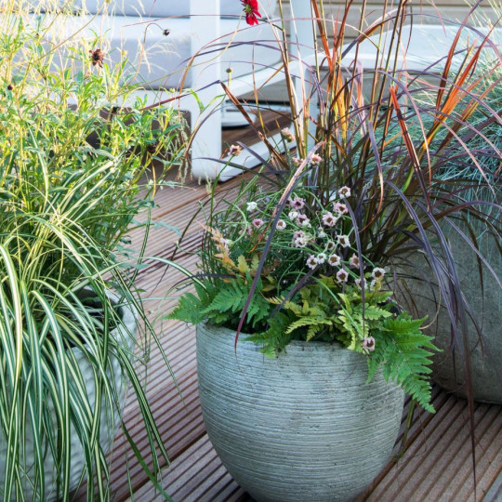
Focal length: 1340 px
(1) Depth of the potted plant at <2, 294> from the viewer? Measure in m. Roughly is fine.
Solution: 1.8
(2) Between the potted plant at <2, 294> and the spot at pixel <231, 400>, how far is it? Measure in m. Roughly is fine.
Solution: 0.4
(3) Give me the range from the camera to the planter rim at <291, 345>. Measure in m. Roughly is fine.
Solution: 1.8
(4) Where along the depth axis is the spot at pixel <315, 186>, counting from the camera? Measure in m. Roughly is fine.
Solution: 1.9
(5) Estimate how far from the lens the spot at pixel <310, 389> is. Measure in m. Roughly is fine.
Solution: 1.8
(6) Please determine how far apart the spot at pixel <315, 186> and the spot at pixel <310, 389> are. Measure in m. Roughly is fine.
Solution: 0.3
